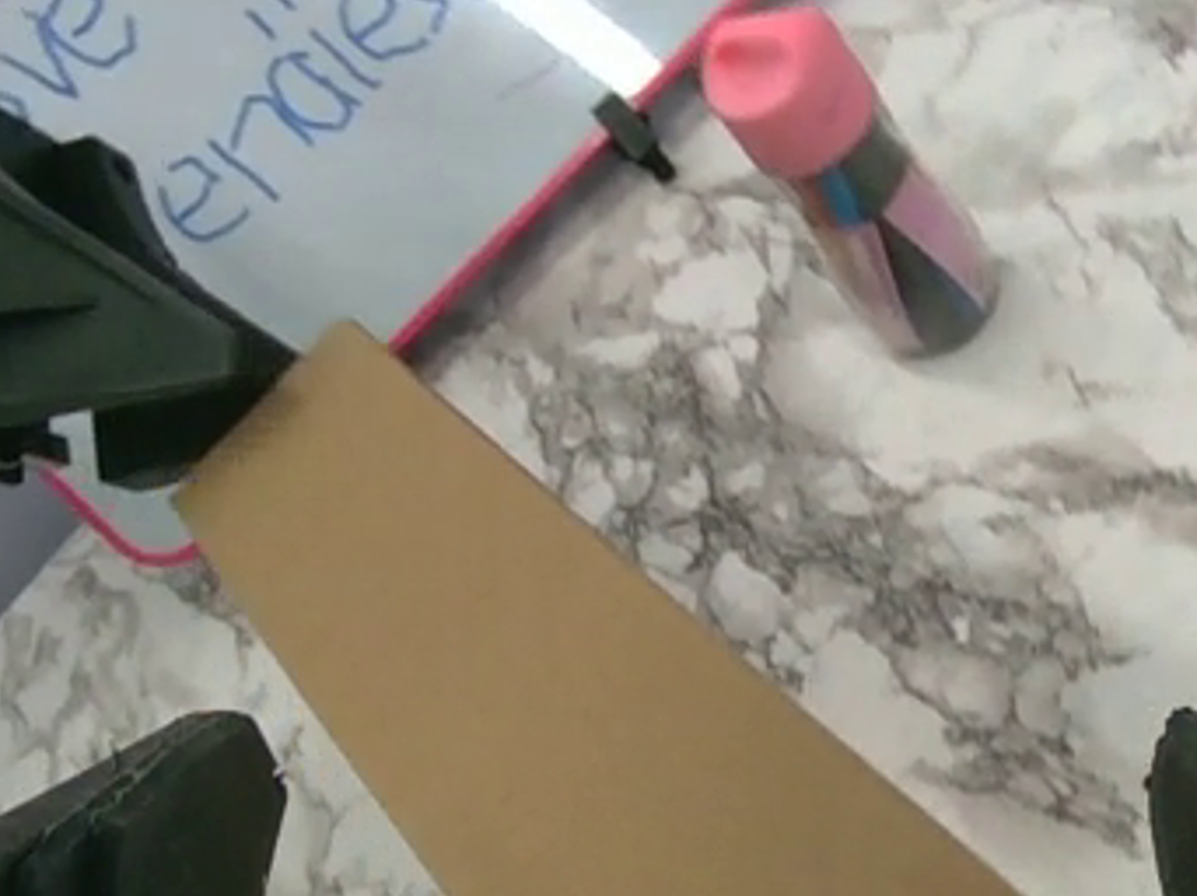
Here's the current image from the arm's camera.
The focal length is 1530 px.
<question>Would the pink cap at (789, 85) be in the half of this photo touching the neighbouring image if the neighbour went on the right?</question>
<answer>yes</answer>
<question>Counting pixel columns from the left edge, does the pink cap at (789, 85) come before the middle column?</question>
<answer>no</answer>
